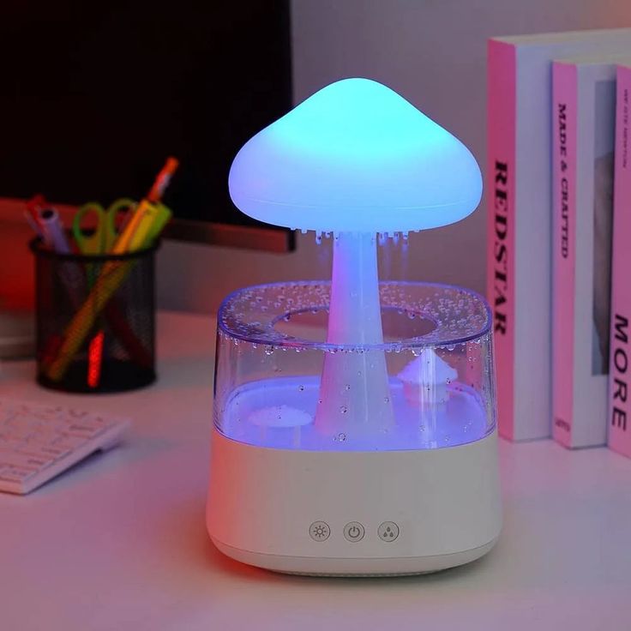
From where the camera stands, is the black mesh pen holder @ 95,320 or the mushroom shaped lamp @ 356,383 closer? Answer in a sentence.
The mushroom shaped lamp is closer to the camera.

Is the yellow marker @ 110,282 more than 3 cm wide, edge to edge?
no

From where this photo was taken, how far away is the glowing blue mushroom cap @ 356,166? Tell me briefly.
Approximately 92.4 cm.

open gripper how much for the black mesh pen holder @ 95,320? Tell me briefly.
8.4 cm, roughly.

